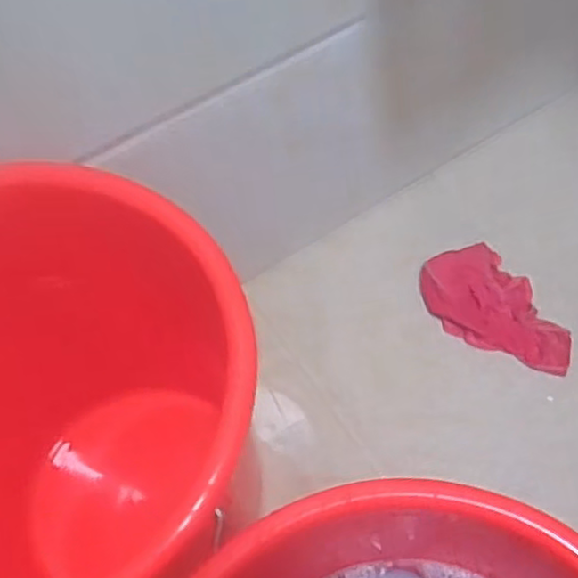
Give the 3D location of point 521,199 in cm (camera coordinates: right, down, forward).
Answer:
(31.1, -11.4, 90.3)

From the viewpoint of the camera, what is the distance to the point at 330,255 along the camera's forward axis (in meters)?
0.882

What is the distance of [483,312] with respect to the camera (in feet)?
2.719

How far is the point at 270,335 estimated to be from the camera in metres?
0.858

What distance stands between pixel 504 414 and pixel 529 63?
1.486 feet

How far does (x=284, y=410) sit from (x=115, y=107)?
1.234 ft

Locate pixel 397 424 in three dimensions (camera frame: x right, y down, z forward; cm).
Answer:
(13.2, 16.4, 79.3)

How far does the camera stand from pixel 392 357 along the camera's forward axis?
83.0 cm

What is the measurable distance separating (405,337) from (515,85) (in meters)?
0.360

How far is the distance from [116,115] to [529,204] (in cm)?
53.8

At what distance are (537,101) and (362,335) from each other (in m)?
0.419

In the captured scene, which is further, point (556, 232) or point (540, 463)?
point (556, 232)

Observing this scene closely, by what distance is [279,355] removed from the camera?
846mm

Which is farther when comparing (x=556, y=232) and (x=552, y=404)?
(x=556, y=232)

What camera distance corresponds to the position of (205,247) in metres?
0.516

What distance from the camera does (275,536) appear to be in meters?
0.412

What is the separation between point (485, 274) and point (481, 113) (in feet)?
0.698

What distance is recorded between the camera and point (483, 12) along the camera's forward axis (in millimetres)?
775

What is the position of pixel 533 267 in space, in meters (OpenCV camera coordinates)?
(0.315, -0.025, 0.856)

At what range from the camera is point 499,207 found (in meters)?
0.899
